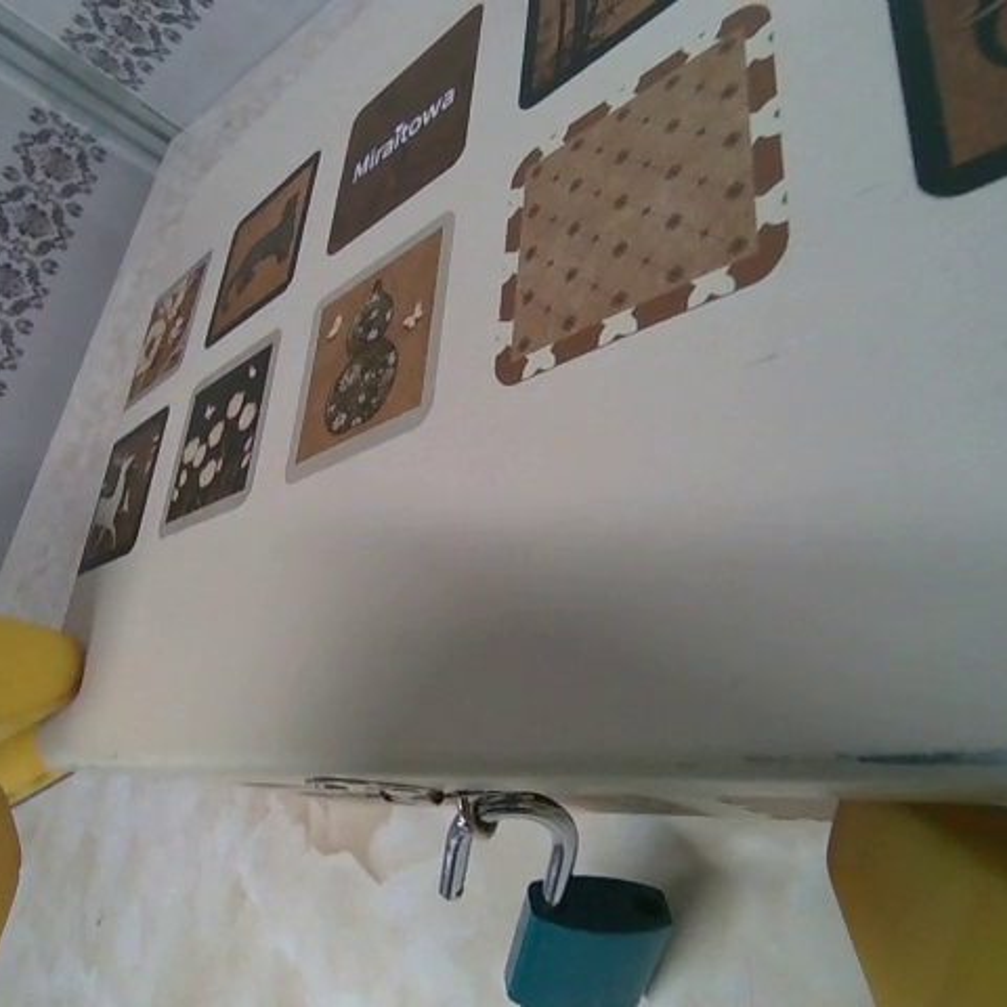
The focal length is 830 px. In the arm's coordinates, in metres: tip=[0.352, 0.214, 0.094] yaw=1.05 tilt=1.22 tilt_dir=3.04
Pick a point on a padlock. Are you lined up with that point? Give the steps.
Padlock: at (594, 934)
Spot straight below the gripper: (782, 896)
Error right in the image ≈ -0.023 m
Error up in the image ≈ -0.005 m
Image right, in the arm's axes = (cos(yaw), sin(yaw)) = (cos(1.05), sin(1.05)) = (0.498, 0.867)
Image up, in the arm's axes = (-sin(yaw), cos(yaw)) = (-0.867, 0.498)
Move = error right × image right + error up × image up = -0.023 × (0.498, 0.867) + (-0.005) × (-0.867, 0.498) = (-0.007, -0.022) m
Target = tip + move = (0.352, 0.214) + (-0.007, -0.022) = (0.345, 0.192) m
Distance to move = √((-0.007)² + (-0.022)²) = 0.023 m
Lined up (within 0.02 m)? 0.023 ≥ 0.02, so no
